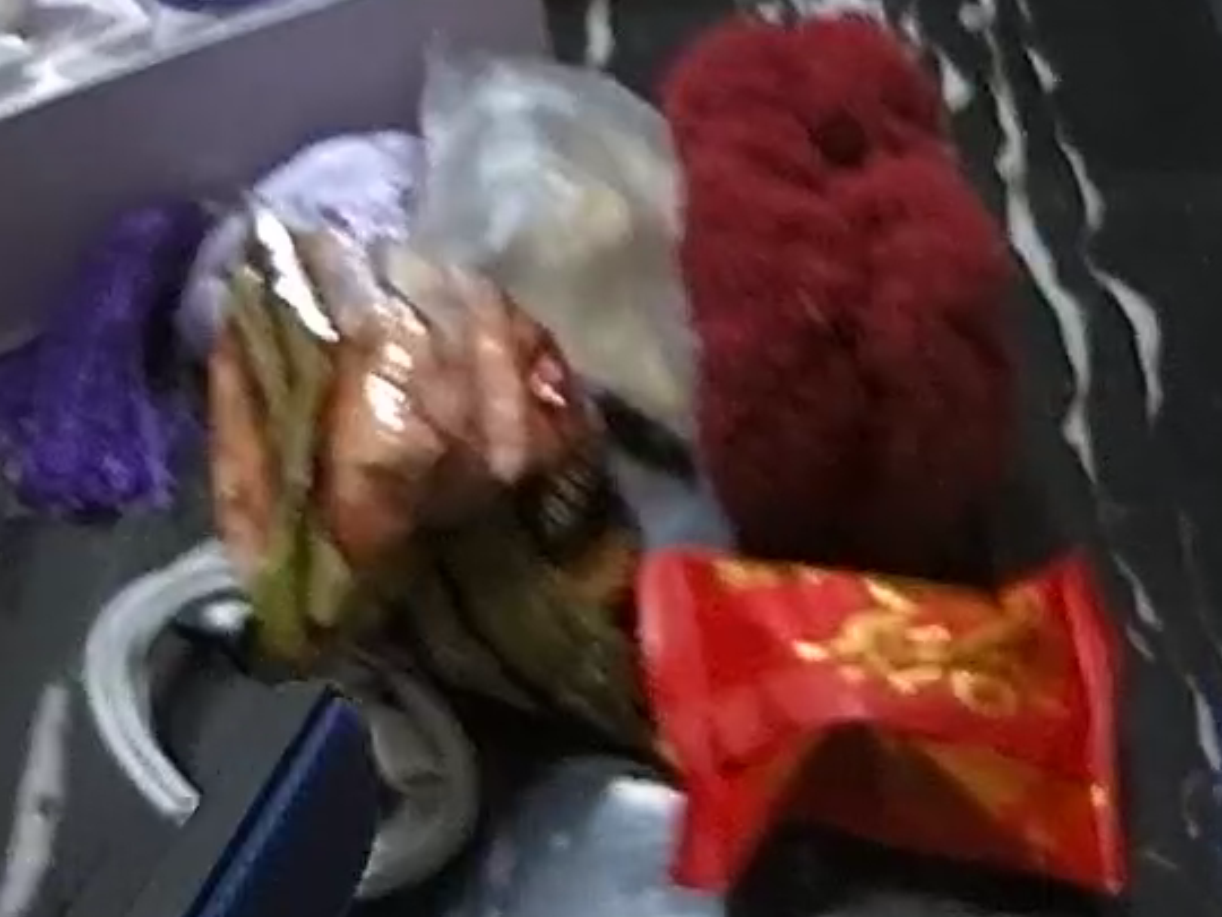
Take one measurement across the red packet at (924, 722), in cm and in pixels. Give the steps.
Physical span ≈ 6.5 cm
Endpoints: (658, 720), (1115, 725)
Span in the image = √((1115 − 658)² + (725 − 720)²) = 457 px
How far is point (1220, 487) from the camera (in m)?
0.244
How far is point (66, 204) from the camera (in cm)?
27.6
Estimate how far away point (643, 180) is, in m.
0.267
